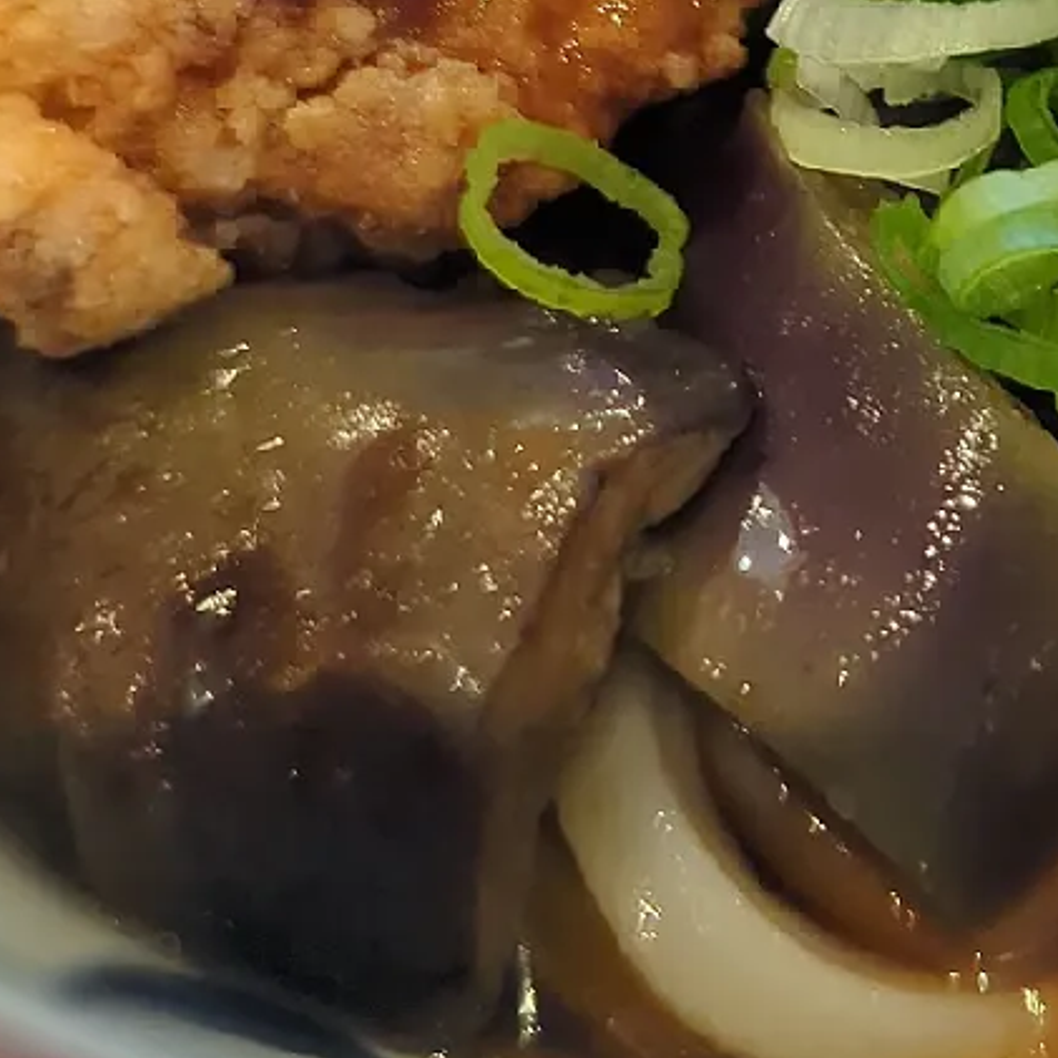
Give me the range from the camera to the cooked eggplant @ (287, 604). Approximately 22.3 cm.
Work out how far the cooked eggplant @ (287, 604) is from the scallion ring @ (586, 177). Approximately 3.4 cm.
Next, the distance between the surface at (390, 868) and the surface at (1019, 212). Approximately 5.3 cm.
Depth of the scallion ring @ (586, 177) from the viewer? Approximately 24.1 cm.
Can you tell how far the surface at (239, 41) is from the camera? Approximately 23.8 cm.
Depth estimate for the surface at (1019, 212), please. Approximately 23.7 cm.
From this vantage point, how far off is the surface at (390, 868)? Approximately 22.0 cm.
what depth is the surface at (106, 702) at Approximately 22.1 cm.
